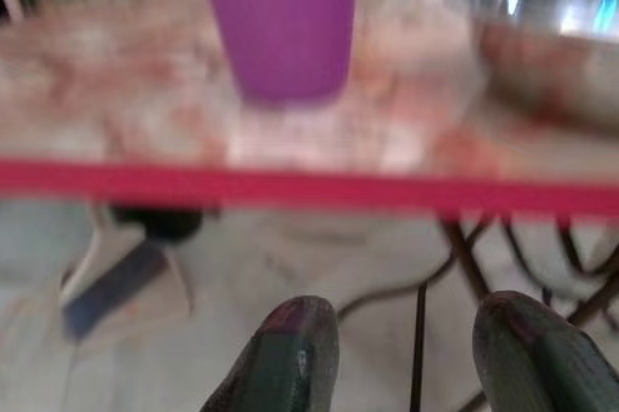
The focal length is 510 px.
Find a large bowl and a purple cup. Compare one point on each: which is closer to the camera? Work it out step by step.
Large bowl: at (617, 46), depth ≈ 16.3 cm
Purple cup: at (282, 34), depth ≈ 20.5 cm
Comparison: 16.3 < 20.5
Answer: large bowl
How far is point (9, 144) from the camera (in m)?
0.203
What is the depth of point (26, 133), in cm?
21.1
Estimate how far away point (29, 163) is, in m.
0.194
